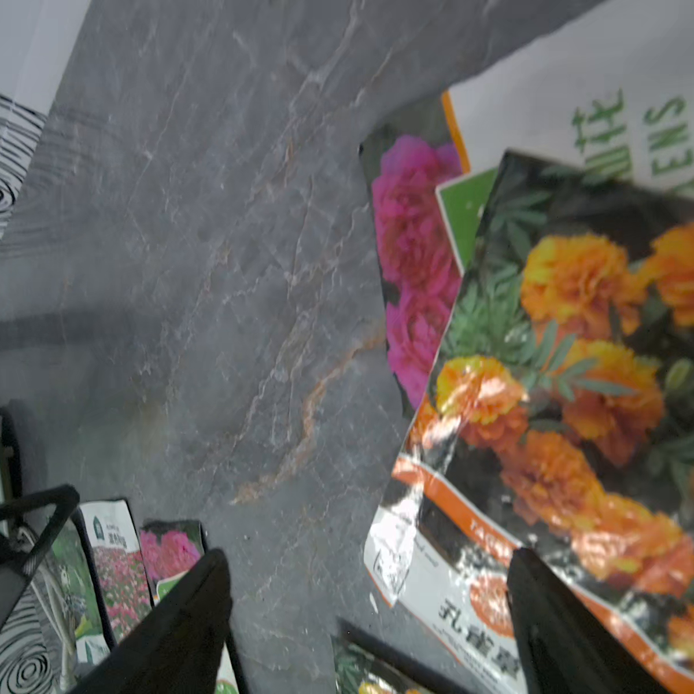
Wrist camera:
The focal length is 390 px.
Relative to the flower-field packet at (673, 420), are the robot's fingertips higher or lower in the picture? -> lower
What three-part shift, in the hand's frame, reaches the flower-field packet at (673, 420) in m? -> 0.079 right, 0.026 up, 0.021 forward
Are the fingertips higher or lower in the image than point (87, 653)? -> higher
